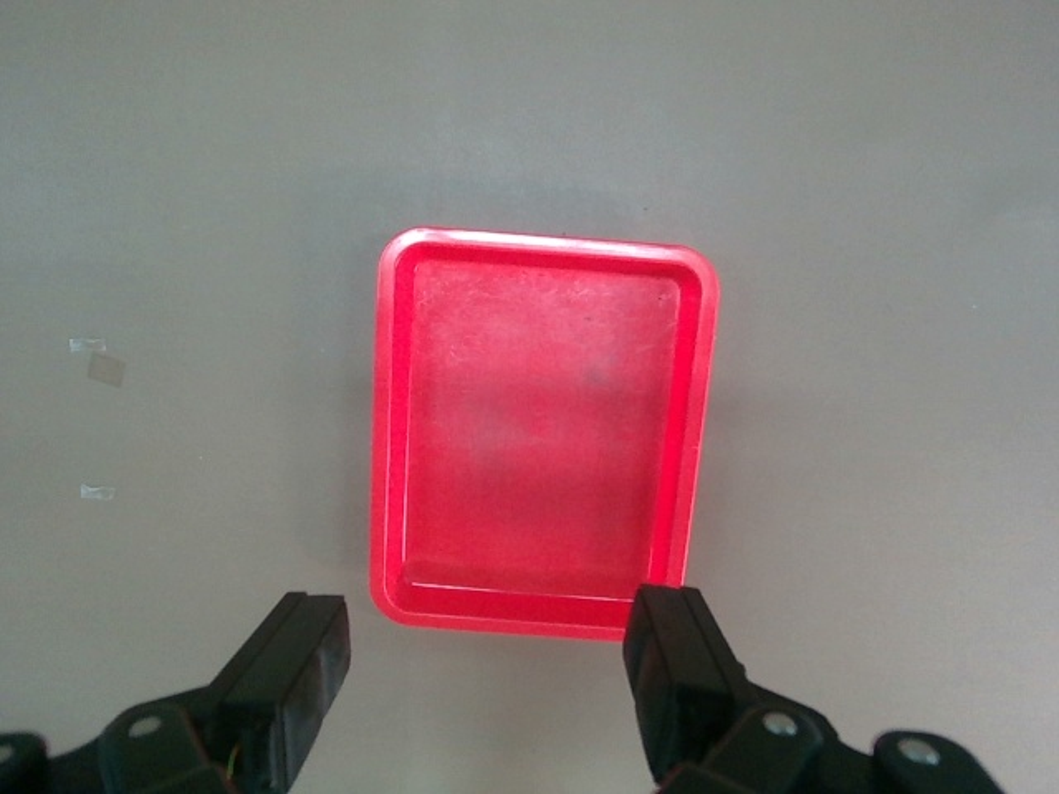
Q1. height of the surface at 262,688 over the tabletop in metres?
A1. 0.408 metres

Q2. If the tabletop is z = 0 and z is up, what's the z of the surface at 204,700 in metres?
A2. 0.414 metres

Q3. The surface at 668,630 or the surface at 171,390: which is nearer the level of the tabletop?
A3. the surface at 171,390

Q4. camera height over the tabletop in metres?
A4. 0.531 metres

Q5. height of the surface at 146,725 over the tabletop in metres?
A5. 0.435 metres

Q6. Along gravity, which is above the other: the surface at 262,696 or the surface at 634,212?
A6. the surface at 262,696

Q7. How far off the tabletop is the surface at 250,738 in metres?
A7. 0.418 metres

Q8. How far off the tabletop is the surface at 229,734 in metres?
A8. 0.419 metres

